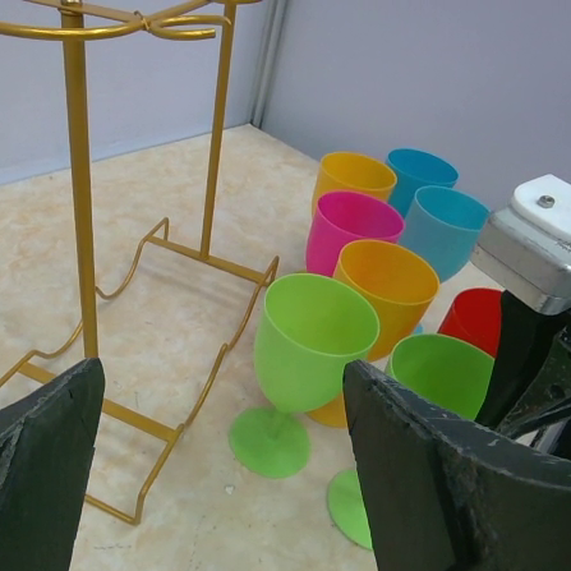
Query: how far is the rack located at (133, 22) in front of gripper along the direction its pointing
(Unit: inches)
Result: ~5.6 inches
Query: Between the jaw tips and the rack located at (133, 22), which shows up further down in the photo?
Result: The jaw tips
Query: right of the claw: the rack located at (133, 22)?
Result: No
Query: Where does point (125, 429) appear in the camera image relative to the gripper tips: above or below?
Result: Below
